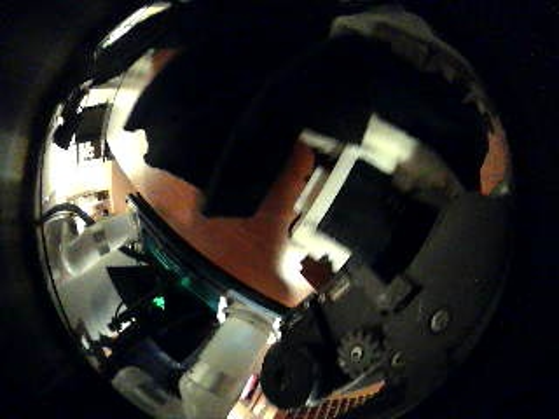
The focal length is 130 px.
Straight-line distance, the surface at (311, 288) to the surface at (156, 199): 0.194 m.
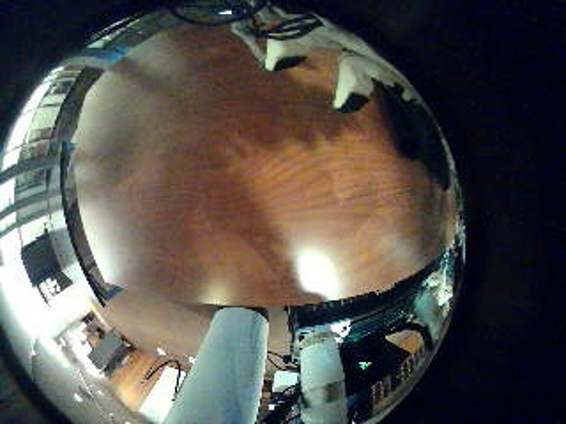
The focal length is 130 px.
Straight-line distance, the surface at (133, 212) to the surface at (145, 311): 2.374 m.
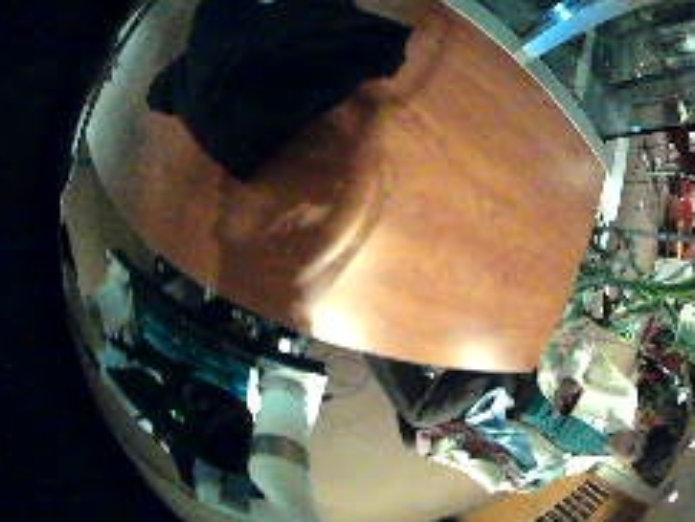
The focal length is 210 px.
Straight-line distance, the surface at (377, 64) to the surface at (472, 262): 0.335 m.
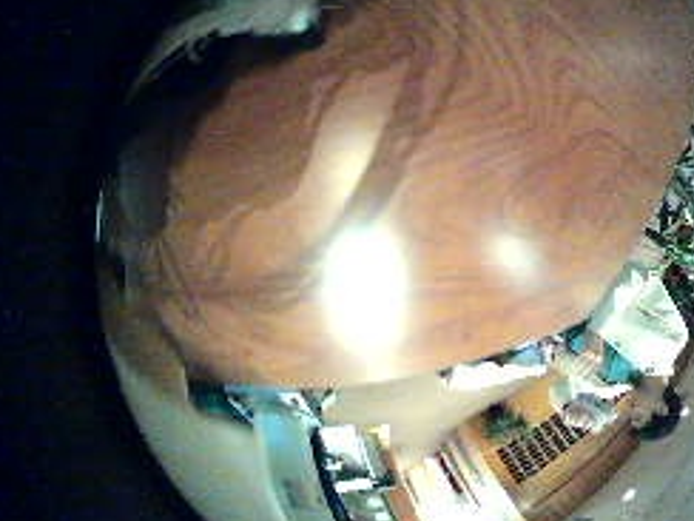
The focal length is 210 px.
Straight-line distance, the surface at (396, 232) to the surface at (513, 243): 0.082 m.
